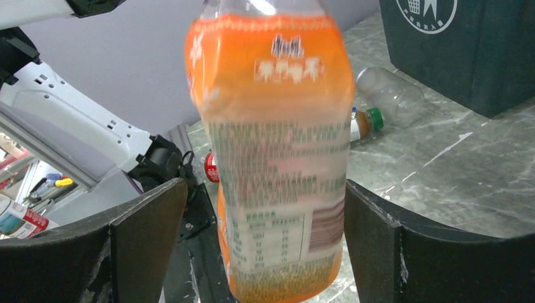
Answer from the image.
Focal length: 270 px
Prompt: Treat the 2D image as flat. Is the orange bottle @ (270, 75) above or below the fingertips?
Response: above

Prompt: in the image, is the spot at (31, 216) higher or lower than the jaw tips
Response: lower

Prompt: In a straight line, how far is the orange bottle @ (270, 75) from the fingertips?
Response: about 0.079m

